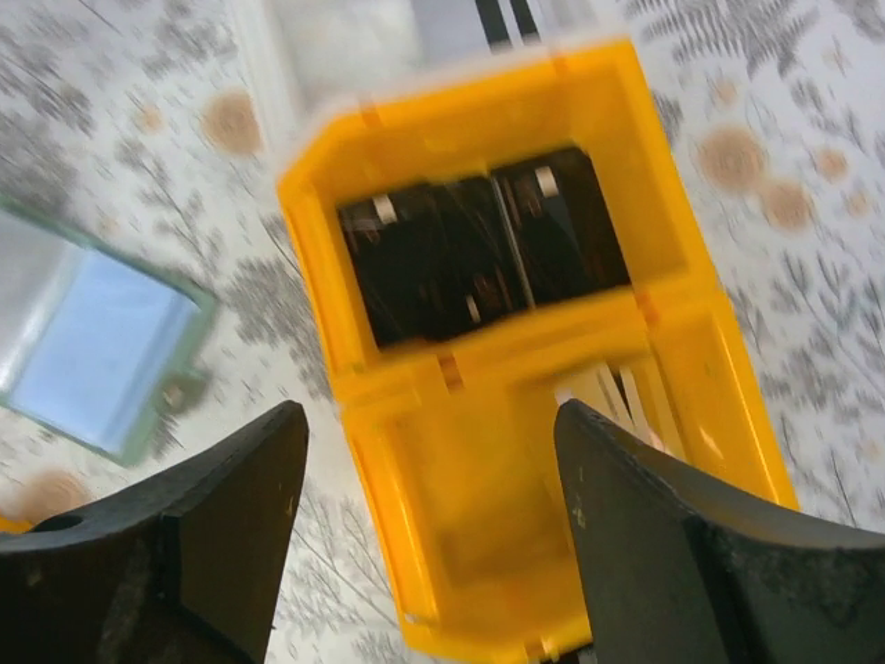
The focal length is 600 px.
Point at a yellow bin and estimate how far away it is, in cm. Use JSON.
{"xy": [498, 529], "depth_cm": 31.8}
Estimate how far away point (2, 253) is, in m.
0.326
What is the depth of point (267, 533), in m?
0.115
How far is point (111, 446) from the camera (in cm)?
31.7
